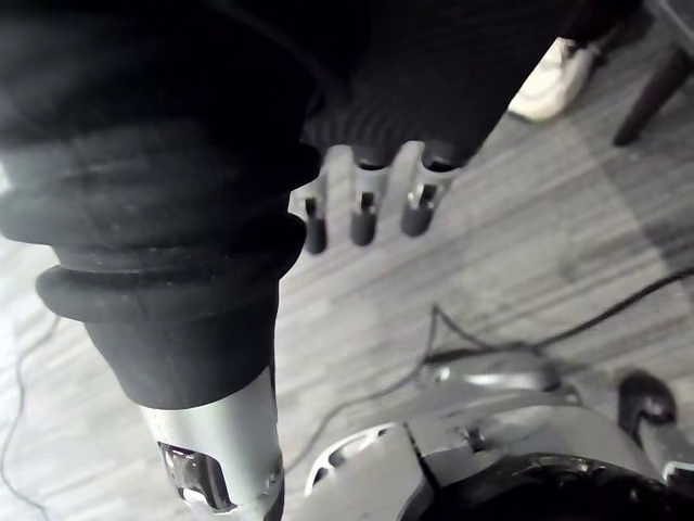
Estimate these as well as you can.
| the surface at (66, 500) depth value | 830 mm |
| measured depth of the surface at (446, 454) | 159 mm |
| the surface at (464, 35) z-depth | 63 mm |
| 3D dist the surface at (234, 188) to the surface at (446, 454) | 164 mm |
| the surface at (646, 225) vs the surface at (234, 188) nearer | the surface at (234, 188) |
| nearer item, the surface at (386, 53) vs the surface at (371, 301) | the surface at (386, 53) |
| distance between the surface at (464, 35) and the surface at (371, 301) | 548 mm |
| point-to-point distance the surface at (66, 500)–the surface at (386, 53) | 1225 mm |
